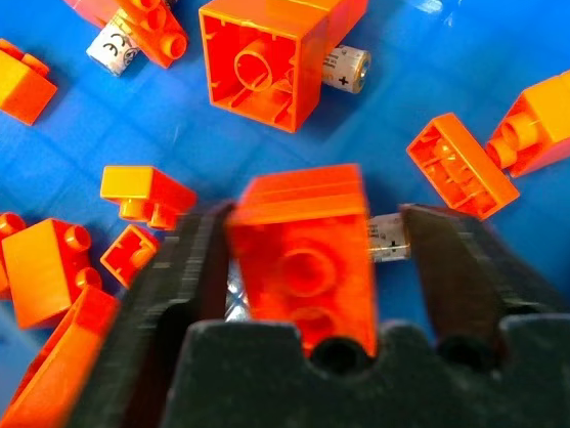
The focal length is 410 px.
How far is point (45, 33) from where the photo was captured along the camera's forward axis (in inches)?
6.54

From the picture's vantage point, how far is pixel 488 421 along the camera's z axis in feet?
0.153

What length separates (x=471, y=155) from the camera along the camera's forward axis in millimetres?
116

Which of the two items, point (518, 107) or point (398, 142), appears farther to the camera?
point (398, 142)

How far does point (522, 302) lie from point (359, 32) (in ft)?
0.367

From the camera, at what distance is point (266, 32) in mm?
108

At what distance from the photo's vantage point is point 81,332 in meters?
0.099

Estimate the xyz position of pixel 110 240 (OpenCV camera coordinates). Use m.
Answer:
(-0.060, 0.009, 0.140)

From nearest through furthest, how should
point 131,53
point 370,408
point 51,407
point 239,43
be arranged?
point 370,408, point 51,407, point 239,43, point 131,53

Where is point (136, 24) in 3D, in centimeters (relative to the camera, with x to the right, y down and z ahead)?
(-4.8, -6.2, 12.9)

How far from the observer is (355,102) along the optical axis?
0.450 feet

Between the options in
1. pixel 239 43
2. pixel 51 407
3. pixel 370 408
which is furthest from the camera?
pixel 239 43

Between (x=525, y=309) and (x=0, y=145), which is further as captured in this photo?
(x=0, y=145)

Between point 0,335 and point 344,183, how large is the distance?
125 mm

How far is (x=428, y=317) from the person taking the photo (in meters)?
0.110

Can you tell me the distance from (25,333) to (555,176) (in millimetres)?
178

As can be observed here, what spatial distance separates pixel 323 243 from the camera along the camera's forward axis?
0.099m

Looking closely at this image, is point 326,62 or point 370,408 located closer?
point 370,408

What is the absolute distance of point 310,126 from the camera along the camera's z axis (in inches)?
5.45

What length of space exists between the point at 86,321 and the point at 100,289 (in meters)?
0.032

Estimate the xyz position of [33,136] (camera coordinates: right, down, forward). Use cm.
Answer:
(-9.7, -3.0, 15.5)

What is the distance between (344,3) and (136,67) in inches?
3.27

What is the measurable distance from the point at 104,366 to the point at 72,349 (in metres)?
0.044
